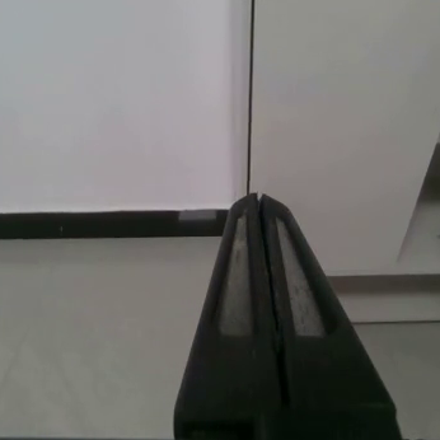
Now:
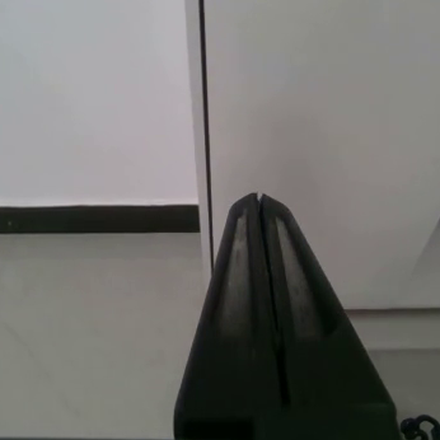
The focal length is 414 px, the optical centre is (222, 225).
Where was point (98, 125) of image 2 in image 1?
[148, 138]
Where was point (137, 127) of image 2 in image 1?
[179, 140]
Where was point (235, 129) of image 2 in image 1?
[275, 110]
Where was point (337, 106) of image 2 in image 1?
[344, 92]
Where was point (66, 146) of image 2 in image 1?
[120, 157]
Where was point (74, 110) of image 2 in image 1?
[130, 126]
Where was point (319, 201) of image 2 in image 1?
[333, 168]
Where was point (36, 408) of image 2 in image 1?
[94, 372]
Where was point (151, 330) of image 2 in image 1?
[190, 309]
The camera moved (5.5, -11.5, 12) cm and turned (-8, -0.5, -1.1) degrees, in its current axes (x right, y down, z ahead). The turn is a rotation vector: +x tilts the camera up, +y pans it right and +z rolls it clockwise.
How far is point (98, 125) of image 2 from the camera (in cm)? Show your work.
Match in image 1: (148, 138)
Lens distortion: small
With the camera's turn undone = (148, 138) rotated by (8, 0.5, 1.1) degrees = (151, 74)
Shift in x = 151 − 98 = 53 px
Pixels from centre = 151 − 222 = -71 px
Depth = (focal length × move right − pixels from centre × move ahead) / shift = (414 × 5.5 − (-71) × 12) / 53 = (2277 − (-852)) / 53 = 3129 / 53 = 59.0 cm
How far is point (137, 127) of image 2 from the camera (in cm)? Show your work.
Match in image 1: (179, 140)
Lens distortion: small
With the camera's turn undone = (179, 140) rotated by (8, 0.5, 1.1) degrees = (183, 77)
Shift in y = 77 − 127 = -50 px
Pixels from centre = 77 − 225 = -148 px
Depth = (focal length × move down − pixels from centre × move ahead) / shift = (414 × (-11.5) − (-148) × 12) / (-50) = (-4761 − (-1776)) / (-50) = -2985 / (-50) = 59.7 cm
